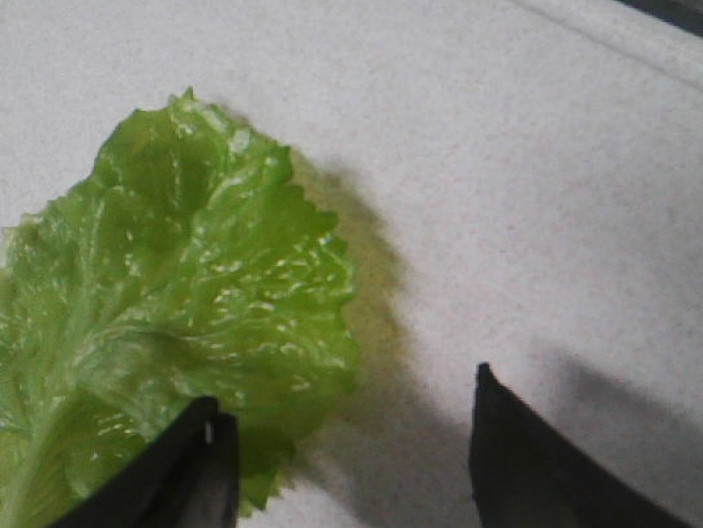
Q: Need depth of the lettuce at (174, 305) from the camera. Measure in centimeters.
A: It's 14.6 centimeters away.
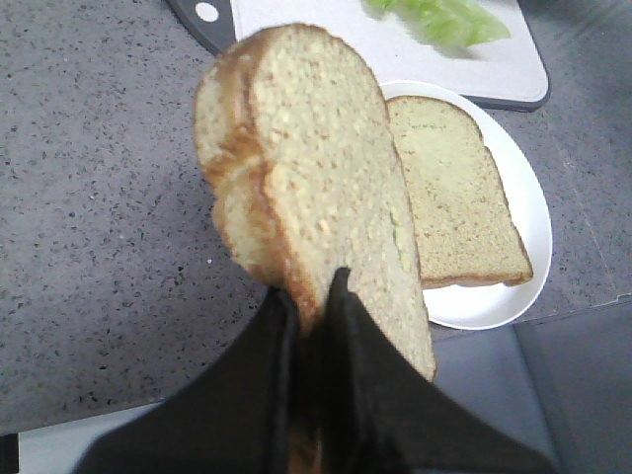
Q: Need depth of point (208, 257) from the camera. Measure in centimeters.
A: It's 27.2 centimeters away.
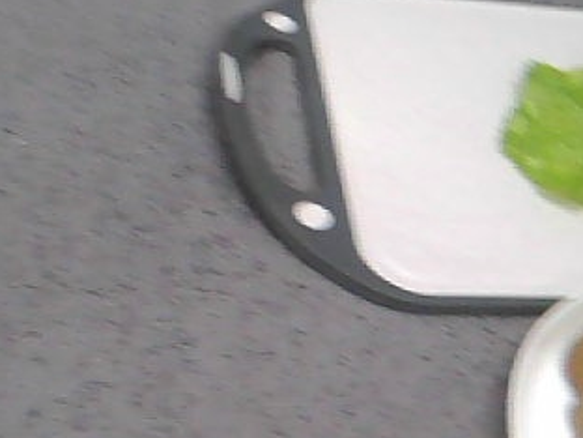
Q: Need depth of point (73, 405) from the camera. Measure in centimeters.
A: It's 31.8 centimeters away.
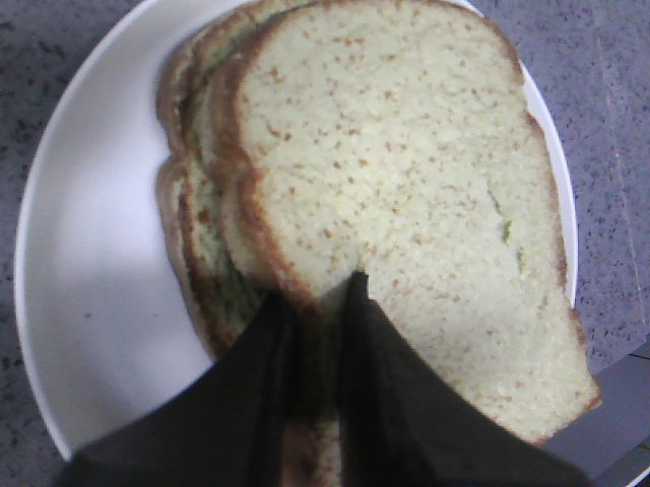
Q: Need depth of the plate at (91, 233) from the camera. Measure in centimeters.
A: It's 12.6 centimeters away.
